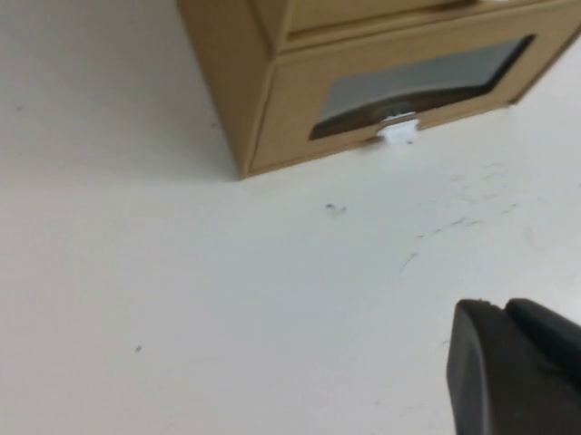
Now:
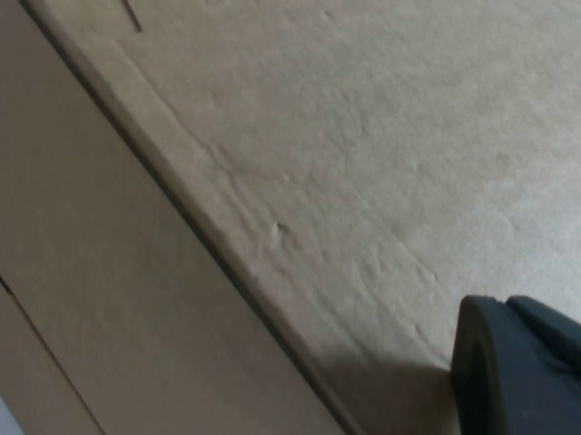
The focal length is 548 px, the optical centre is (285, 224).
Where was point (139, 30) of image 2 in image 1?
out of view
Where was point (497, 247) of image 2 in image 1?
out of view
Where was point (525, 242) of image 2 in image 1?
out of view
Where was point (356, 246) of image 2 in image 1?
out of view
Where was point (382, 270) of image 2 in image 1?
out of view
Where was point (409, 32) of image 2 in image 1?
out of view
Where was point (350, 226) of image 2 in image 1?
out of view
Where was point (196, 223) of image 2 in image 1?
out of view
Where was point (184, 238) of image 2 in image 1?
out of view
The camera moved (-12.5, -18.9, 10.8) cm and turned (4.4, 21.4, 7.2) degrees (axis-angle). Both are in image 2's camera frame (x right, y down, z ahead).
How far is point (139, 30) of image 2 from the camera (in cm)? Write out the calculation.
Match in image 1: out of view, so can't triangulate
Depth ≈ 14.9 cm
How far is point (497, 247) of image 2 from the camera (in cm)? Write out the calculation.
Match in image 1: out of view, so can't triangulate
Depth ≈ 17.3 cm
